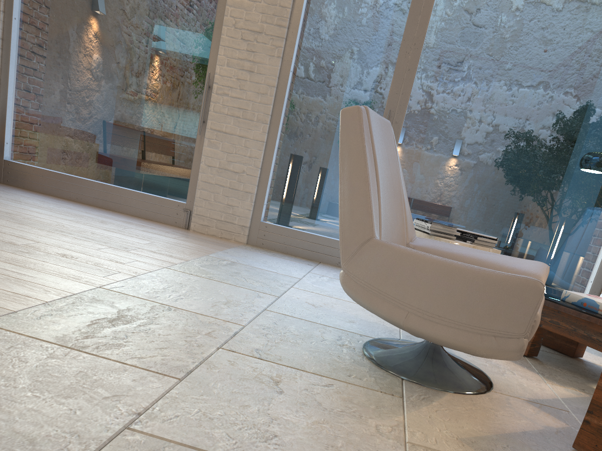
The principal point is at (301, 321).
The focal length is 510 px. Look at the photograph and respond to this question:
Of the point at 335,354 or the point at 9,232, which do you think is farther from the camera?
the point at 9,232

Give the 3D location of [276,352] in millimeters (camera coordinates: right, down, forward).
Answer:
(-95, 124, 2004)

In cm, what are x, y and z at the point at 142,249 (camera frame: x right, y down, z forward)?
(-104, -46, 335)

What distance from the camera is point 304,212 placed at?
14.9ft

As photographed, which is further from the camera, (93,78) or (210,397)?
(93,78)

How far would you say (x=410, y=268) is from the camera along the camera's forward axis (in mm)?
1794

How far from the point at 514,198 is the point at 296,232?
184 centimetres

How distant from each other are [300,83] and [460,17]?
1330 millimetres

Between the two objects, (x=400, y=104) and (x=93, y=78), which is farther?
(x=93, y=78)

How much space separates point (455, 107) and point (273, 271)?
205 cm

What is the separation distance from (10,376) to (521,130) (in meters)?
4.08

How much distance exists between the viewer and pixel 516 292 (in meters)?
1.61

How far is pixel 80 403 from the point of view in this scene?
130 centimetres

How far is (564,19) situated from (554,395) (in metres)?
3.18

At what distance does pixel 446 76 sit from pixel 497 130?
60 centimetres

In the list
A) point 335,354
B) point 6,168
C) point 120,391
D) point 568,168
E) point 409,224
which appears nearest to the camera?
point 120,391

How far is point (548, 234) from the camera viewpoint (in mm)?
4229

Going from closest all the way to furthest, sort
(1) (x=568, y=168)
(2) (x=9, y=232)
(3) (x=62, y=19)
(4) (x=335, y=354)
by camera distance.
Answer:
1. (4) (x=335, y=354)
2. (2) (x=9, y=232)
3. (1) (x=568, y=168)
4. (3) (x=62, y=19)

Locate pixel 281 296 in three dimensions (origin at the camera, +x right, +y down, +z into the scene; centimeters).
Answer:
(-11, -14, 295)

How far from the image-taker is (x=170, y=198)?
472cm

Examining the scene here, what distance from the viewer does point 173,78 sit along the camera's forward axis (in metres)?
4.47

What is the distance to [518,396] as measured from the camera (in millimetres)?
2146

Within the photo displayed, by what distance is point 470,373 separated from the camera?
217 cm
